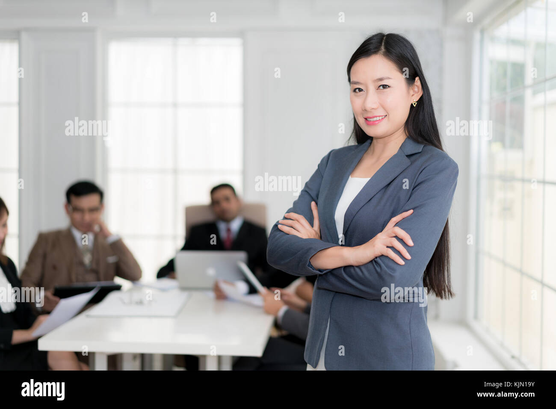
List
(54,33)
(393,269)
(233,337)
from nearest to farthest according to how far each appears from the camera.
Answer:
(393,269) → (233,337) → (54,33)

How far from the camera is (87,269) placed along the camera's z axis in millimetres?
2738

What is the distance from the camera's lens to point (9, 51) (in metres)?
4.11

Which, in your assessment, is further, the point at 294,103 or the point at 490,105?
the point at 294,103

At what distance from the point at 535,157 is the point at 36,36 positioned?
3.78 metres

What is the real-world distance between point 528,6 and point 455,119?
1.24 m

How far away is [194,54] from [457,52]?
213 centimetres

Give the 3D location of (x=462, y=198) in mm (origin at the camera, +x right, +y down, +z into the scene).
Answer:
(1370, -45, 3668)

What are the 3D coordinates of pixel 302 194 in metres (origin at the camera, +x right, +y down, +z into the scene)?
(0.07, -0.03, 1.43)

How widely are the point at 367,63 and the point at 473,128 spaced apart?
2.56 metres

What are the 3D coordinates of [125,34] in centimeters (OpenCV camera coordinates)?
(-127, -141, 409)

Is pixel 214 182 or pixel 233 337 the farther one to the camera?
pixel 214 182

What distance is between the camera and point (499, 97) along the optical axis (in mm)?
3029

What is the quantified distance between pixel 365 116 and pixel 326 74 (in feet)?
9.43

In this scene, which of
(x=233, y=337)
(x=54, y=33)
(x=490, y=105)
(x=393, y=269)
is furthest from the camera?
(x=54, y=33)

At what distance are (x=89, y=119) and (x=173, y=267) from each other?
1.70 metres

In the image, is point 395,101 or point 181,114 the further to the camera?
point 181,114

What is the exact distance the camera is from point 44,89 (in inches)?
160

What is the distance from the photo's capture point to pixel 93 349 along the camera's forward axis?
1697mm

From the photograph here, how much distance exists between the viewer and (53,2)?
156 inches

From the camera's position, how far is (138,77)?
13.9 feet

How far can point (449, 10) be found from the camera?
364 cm

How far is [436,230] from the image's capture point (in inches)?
45.6
